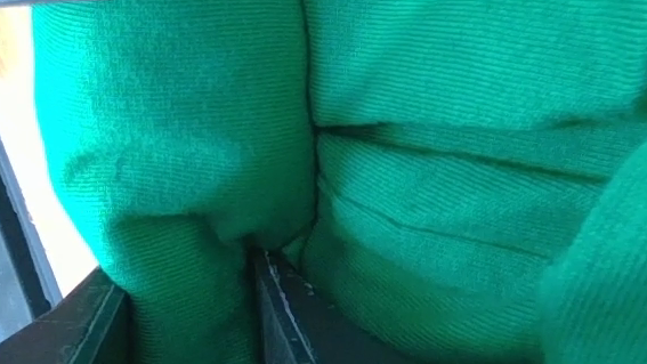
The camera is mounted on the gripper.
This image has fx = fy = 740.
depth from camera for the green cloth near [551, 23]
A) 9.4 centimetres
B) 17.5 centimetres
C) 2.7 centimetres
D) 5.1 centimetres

A) 9.4 centimetres

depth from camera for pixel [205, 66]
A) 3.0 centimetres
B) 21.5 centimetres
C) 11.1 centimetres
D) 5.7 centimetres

C) 11.1 centimetres

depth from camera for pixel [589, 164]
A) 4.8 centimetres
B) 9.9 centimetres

B) 9.9 centimetres

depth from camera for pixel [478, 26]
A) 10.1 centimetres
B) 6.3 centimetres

A) 10.1 centimetres

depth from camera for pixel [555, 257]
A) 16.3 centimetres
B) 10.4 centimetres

B) 10.4 centimetres

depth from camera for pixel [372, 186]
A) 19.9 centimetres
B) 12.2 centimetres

B) 12.2 centimetres

